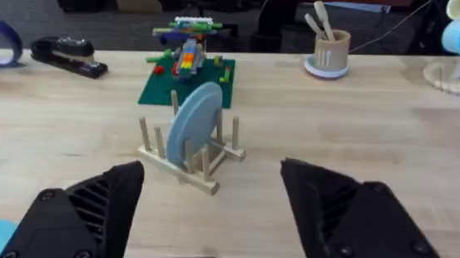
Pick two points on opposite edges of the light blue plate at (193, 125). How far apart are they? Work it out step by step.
Real size ≈ 10.8 cm
Edge pixels: (172, 162), (216, 84)
Size in pixels = √((216 - 172)² + (162 - 84)²) = 90 px
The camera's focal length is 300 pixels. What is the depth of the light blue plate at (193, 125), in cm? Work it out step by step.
Distance from the camera = focal length · real size / size in pixels = 300 · 10.8 / 90 = 36.0 cm
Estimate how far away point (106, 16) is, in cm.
303.3
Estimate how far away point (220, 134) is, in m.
0.426
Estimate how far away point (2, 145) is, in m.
0.461
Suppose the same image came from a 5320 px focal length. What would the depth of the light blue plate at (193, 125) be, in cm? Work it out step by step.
Distance from the camera = focal length · real size / size in pixels = 5320 · 10.8 / 90 = 638.4 cm
